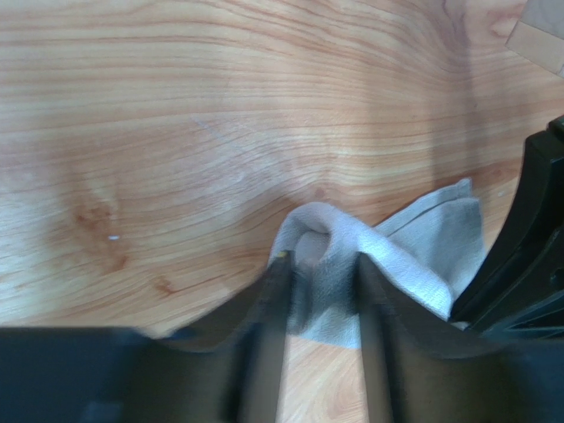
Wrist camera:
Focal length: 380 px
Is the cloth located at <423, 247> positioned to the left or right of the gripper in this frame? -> right
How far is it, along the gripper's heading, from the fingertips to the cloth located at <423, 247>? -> 0.05 m
